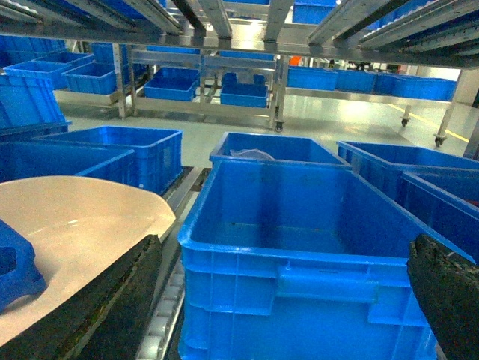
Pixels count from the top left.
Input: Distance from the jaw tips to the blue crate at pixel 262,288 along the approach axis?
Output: ~149 mm
